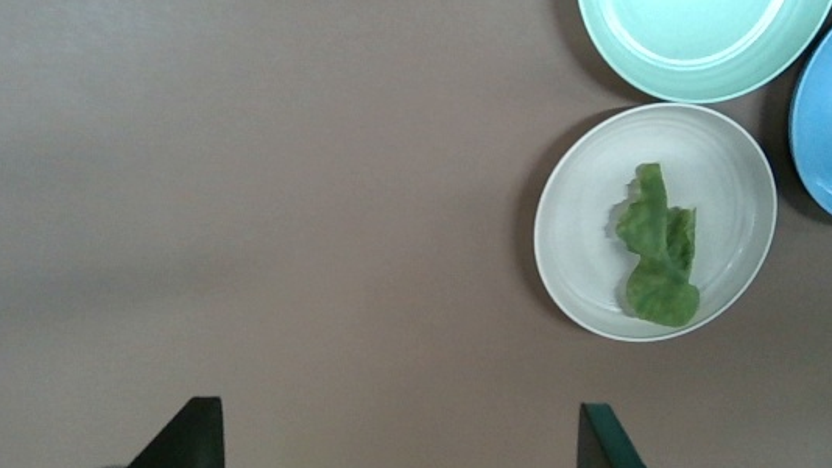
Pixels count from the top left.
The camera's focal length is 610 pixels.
Give me the side offset to the lettuce @ <661, 267>, measured from the fingertips. Measure in inches.
Answer: I'd say 7.2 inches right.
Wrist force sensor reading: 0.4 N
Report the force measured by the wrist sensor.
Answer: 0.4 N
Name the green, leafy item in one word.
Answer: Lettuce
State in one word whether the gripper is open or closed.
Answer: Open
What forward advance puts the fingertips level with the lettuce @ <661, 267> in inches?
Answer: 12.0 inches from the fingertips.
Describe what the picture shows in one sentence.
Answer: A robot gripper's two dark fingers reach in from the bottom edge over a brownish-grey surface, with a white dish holding a piece of green leaf on the right beside parts of a mint-green dish and a blue dish.
